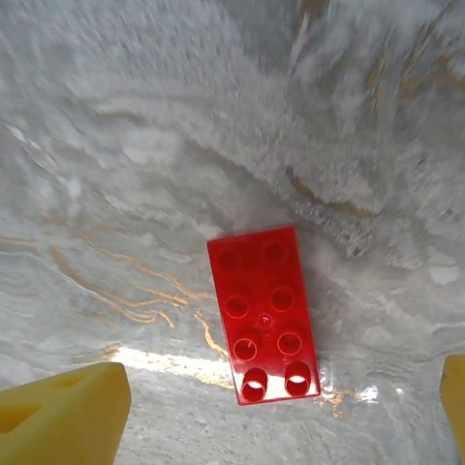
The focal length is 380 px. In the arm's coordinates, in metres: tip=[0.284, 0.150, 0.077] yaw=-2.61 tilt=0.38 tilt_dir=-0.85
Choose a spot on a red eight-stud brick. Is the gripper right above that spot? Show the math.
Red eight-stud brick: pixel (262, 314)
Where the gripper would land: (292, 324)
Error right in the picture ~ -0.010 m
Error up in the picture ~ 0.004 m
Picture right, in the arm's axes = (cos(yaw), sin(yaw)) = (cos(-2.61), sin(-2.61)) = (-0.862, -0.507)
Picture up, in the arm's axes = (-sin(yaw), cos(yaw)) = (0.507, -0.862)
Move = error right * picture right + error up * picture up = -0.010 * (-0.862, -0.507) + 0.004 * (0.507, -0.862) = (0.011, 0.002) m
Target = tip + move = (0.284, 0.150) + (0.011, 0.002) = (0.295, 0.152) m
Distance to move = sqrt(0.011**2 + 0.002**2) = 0.011 m
Lined up (within 0.02 m)? 0.011 < 0.02, so yes
